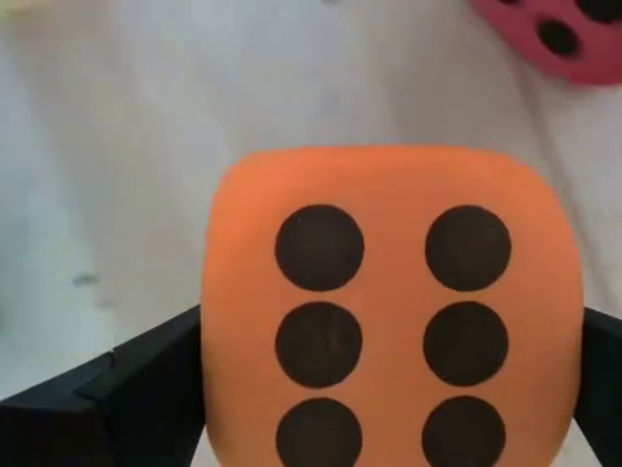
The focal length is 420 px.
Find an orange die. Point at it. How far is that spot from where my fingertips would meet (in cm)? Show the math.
Where the fingertips would meet: at (384, 311), depth ≈ 11.0 cm
Orange die: at (381, 305), depth ≈ 8.0 cm
Ahead = object depth - fingertip depth = 8.0 - 11.0 = -3.0 cm
Right of the fingertips ≈ -0.3 cm
Down from the fingertips ≈ -0.6 cm
Total distance = √(ahead² + right² + down²) = √((-3.0)² + (-0.3)² + (-0.6)²) = 3.1 cm
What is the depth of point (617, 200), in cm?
16.1
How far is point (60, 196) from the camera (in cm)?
17.5
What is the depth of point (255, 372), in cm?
7.9
